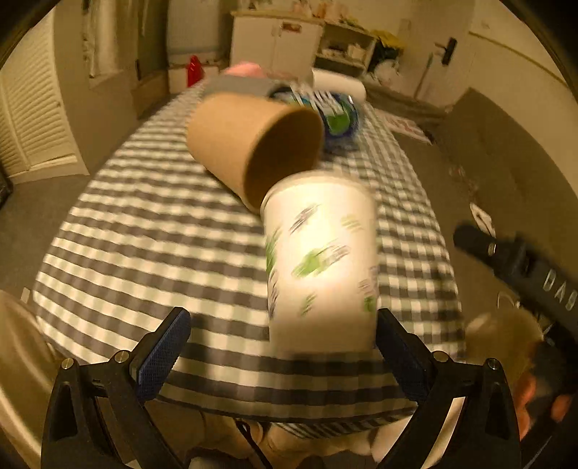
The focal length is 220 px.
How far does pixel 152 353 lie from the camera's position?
68mm

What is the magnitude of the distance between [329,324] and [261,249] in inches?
3.32

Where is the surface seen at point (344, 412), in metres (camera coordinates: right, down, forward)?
(0.038, 0.099, 0.102)

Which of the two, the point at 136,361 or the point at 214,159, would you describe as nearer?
the point at 136,361

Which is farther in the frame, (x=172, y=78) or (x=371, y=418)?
(x=172, y=78)

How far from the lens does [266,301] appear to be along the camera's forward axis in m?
0.135

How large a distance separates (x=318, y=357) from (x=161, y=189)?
18.3cm

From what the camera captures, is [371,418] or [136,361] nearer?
[136,361]

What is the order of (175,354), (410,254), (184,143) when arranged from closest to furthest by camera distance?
(175,354) < (410,254) < (184,143)

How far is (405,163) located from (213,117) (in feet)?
0.872

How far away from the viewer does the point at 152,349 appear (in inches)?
2.72

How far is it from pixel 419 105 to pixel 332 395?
1370mm

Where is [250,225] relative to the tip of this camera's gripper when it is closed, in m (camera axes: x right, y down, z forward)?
(-0.022, -0.051, 0.037)

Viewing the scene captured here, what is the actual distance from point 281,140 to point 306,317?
163 millimetres

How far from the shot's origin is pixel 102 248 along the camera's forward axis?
0.134 metres

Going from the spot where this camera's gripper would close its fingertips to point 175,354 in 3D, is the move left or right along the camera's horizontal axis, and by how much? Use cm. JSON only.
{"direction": "left", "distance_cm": 4.8}

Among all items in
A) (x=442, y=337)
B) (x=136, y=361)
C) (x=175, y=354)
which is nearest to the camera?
(x=136, y=361)

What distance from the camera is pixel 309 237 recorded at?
0.093 meters

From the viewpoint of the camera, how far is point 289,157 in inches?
7.56

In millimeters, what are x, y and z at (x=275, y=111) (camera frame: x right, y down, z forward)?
(-3, -80, 114)

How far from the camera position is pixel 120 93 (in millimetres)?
855

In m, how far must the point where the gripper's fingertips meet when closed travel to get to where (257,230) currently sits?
0.061

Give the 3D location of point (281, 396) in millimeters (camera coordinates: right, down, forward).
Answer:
(1, 83, 104)

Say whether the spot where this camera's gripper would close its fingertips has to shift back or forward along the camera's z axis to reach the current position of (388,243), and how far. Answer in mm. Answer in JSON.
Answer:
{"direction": "forward", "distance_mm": 46}

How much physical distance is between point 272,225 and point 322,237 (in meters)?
0.027

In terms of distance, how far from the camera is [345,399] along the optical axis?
0.106 meters

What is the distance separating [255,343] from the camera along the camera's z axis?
119 mm
